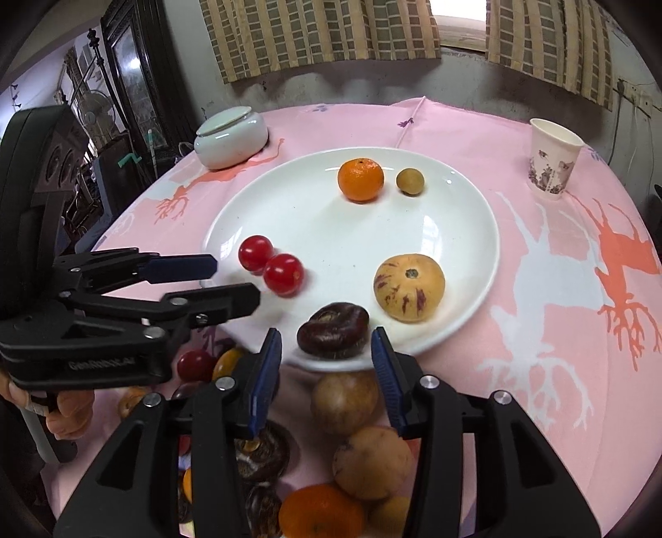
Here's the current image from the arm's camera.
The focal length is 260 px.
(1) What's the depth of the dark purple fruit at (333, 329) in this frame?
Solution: 13.8 centimetres
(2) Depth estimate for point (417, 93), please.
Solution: 71.4 centimetres
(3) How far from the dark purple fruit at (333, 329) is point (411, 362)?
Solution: 5.7 centimetres
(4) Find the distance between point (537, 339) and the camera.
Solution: 13.1 centimetres
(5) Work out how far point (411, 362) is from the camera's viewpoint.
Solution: 9.0 centimetres
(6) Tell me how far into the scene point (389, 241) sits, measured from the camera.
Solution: 21.3 centimetres
